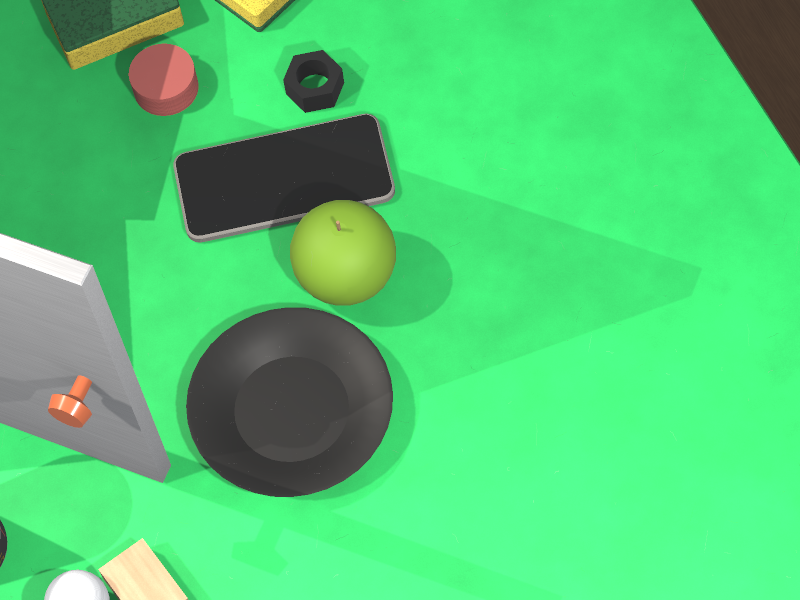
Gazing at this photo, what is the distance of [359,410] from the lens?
1522 mm

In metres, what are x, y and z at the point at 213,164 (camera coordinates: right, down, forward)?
(-0.136, -0.099, 1.617)

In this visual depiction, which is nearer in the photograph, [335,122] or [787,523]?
[787,523]

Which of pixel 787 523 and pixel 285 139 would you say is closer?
pixel 787 523

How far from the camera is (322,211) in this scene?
1530 mm

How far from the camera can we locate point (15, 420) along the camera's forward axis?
1520 mm

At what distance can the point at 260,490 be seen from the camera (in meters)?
1.489

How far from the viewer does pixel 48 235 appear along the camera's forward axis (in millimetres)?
1607

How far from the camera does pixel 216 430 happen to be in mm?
1518

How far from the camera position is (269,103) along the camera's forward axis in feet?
5.404

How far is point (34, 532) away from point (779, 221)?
567 mm

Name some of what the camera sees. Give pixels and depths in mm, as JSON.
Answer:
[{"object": "cylinder", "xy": [163, 79], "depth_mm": 1635}, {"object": "plate", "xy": [289, 402], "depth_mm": 1532}]

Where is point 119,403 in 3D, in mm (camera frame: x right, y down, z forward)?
(-178, 66, 1400)

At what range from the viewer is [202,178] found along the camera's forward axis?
1.612m

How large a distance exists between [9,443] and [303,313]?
0.732ft

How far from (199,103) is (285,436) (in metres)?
0.282

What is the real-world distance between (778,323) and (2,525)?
0.552 m
